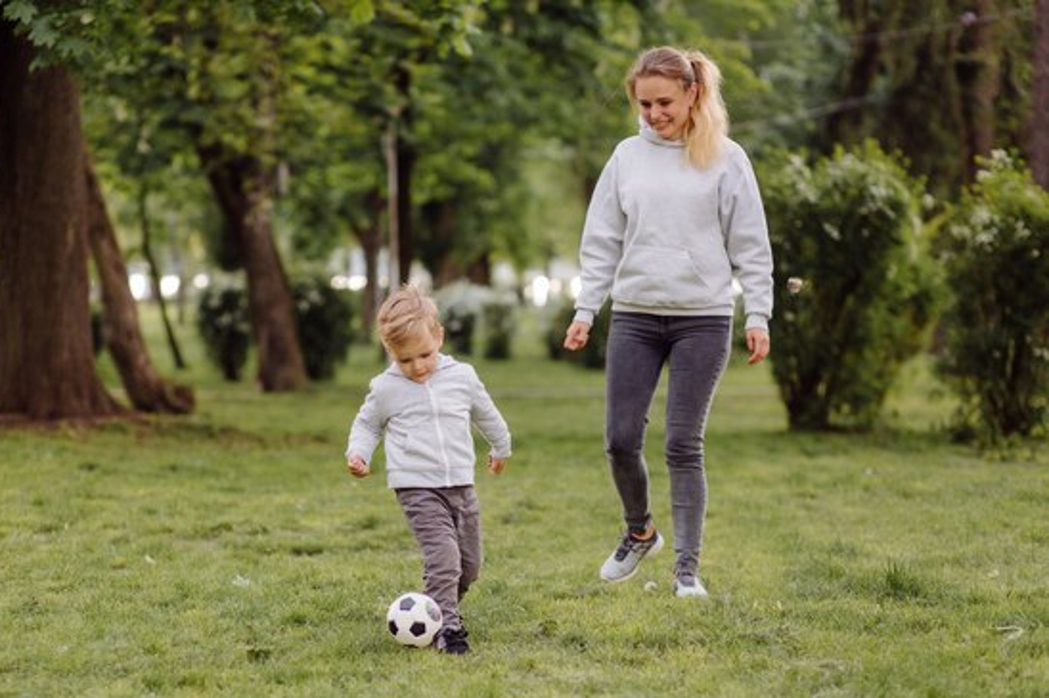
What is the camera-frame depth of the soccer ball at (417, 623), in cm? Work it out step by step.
Opposite edges: (385, 619), (442, 619)
Physical size across the line of sight ≈ 20.1 cm
Size in the image = 442 − 385 = 57 px
Focal length ≈ 1470 px
Distance = focal length × physical size ÷ size in the image = 1470 × 20.1 ÷ 57 = 518.4 cm
